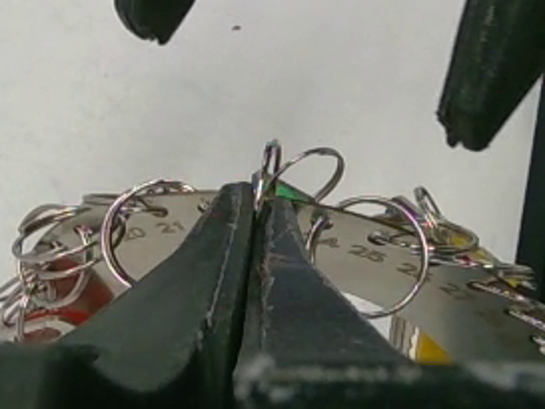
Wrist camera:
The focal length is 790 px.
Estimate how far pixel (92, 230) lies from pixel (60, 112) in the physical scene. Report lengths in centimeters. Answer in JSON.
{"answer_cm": 41.7}

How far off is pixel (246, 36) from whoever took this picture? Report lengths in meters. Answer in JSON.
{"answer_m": 0.621}

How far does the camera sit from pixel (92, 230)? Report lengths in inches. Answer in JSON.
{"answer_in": 6.9}

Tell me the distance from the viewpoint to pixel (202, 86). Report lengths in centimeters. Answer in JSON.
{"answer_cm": 58.6}

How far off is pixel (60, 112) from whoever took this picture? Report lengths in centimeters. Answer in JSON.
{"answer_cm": 56.9}

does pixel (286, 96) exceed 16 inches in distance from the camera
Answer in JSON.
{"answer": true}

